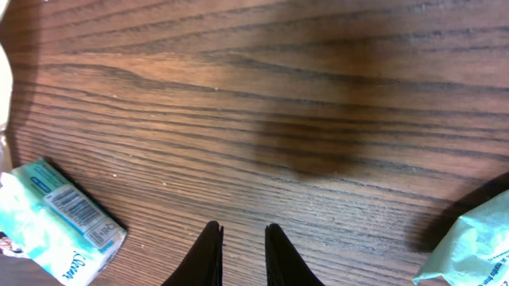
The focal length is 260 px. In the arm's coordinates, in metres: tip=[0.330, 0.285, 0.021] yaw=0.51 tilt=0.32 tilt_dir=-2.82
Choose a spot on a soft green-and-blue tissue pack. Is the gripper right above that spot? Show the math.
Soft green-and-blue tissue pack: at (469, 258)
Where the gripper would land: (270, 196)
Gap right in the picture ≈ 0.072 m
Gap up in the picture ≈ 0.000 m
Picture right, in the arm's axes = (cos(yaw), sin(yaw)) = (cos(0.51), sin(0.51)) = (0.873, 0.488)
Picture up, in the arm's axes = (-sin(yaw), cos(yaw)) = (-0.488, 0.873)
Move = gap right * picture right + gap up * picture up = 0.072 * (0.873, 0.488) + 0.000 * (-0.488, 0.873) = (0.063, 0.035) m
Target = tip + move = (0.330, 0.285) + (0.063, 0.035) = (0.393, 0.320) m
Length of the move = sqrt(0.063^2 + 0.035^2) = 0.072 m
Lined up (within 0.02 m)? 0.072 >= 0.02, so no
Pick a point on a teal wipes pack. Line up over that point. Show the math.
Teal wipes pack: at (67, 235)
Where the gripper would land: (270, 196)
Gap right in the picture ≈ -0.113 m
Gap up in the picture ≈ -0.036 m
Picture right, in the arm's axes = (cos(yaw), sin(yaw)) = (cos(0.51), sin(0.51)) = (0.873, 0.488)
Picture up, in the arm's axes = (-sin(yaw), cos(yaw)) = (-0.488, 0.873)
Move = gap right * picture right + gap up * picture up = -0.113 * (0.873, 0.488) + (-0.036) * (-0.488, 0.873) = (-0.081, -0.087) m
Target = tip + move = (0.330, 0.285) + (-0.081, -0.087) = (0.249, 0.198) m
Length of the move = sqrt((-0.081)^2 + (-0.087)^2) = 0.119 m
Lined up before the move (within 0.02 m)? 0.119 >= 0.02, so no
